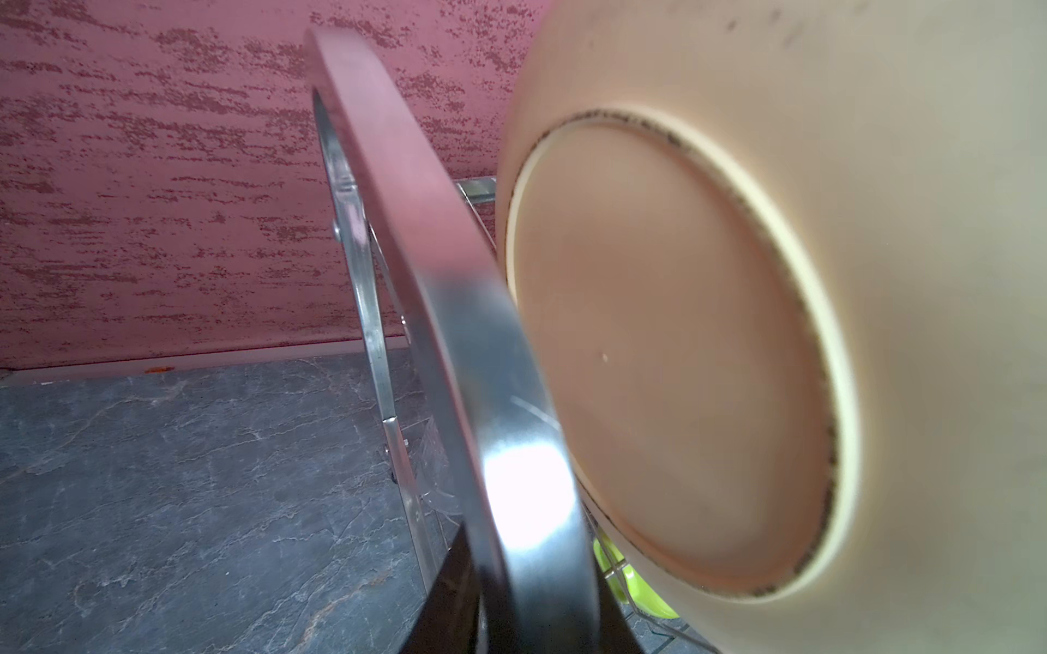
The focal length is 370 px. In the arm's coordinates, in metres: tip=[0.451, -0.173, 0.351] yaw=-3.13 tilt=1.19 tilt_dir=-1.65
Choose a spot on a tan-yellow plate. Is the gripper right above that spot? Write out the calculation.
Tan-yellow plate: at (772, 175)
Going straight down, the gripper lands at: (437, 633)
Error right in the picture ≈ 0.019 m
Error up in the picture ≈ 0.026 m
Picture right, in the arm's axes = (cos(yaw), sin(yaw)) = (cos(-3.13), sin(-3.13)) = (-1.000, -0.012)
Picture up, in the arm's axes = (-sin(yaw), cos(yaw)) = (0.012, -1.000)
Move = error right · picture right + error up · picture up = 0.019 · (-1.000, -0.012) + 0.026 · (0.012, -1.000) = (-0.019, -0.026) m
New position = tip + move = (0.451, -0.173) + (-0.019, -0.026) = (0.432, -0.199) m
Distance to move = √((-0.019)² + (-0.026)²) = 0.032 m
Lined up (within 0.02 m)? 0.032 ≥ 0.02, so no
